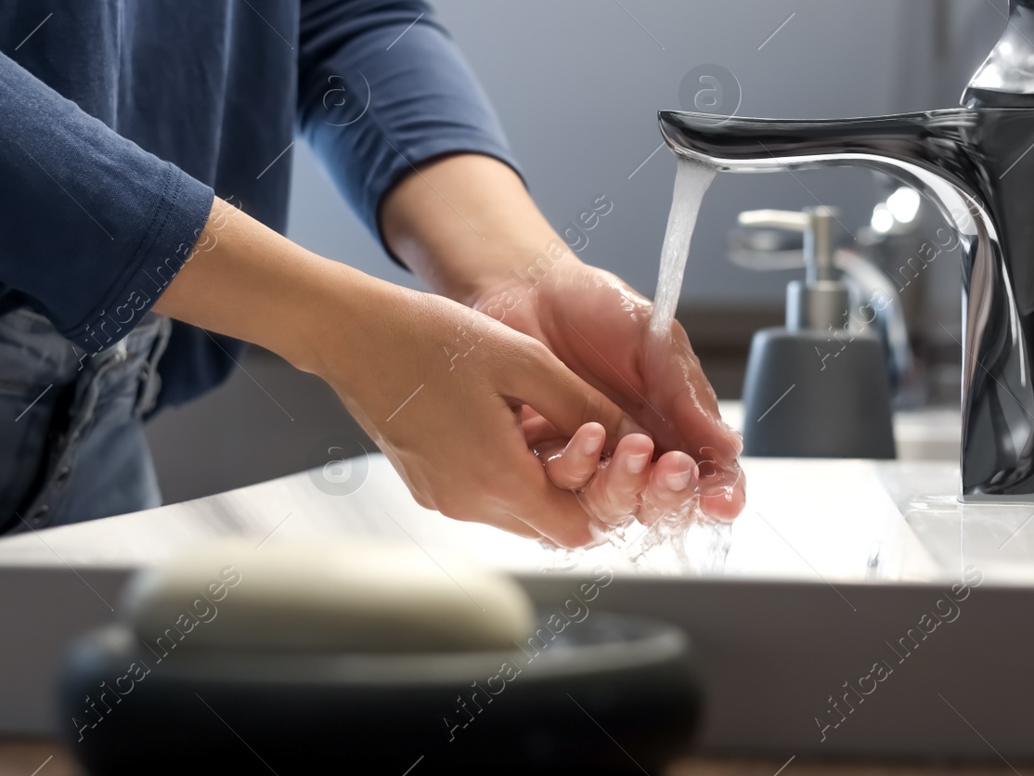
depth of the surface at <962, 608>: 38.3cm
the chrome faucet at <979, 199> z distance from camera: 56.5cm
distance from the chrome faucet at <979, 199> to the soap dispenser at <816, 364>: 27.4cm
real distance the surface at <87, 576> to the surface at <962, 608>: 22.8cm
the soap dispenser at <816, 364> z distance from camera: 82.8cm
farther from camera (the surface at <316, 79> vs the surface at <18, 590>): the surface at <316, 79>
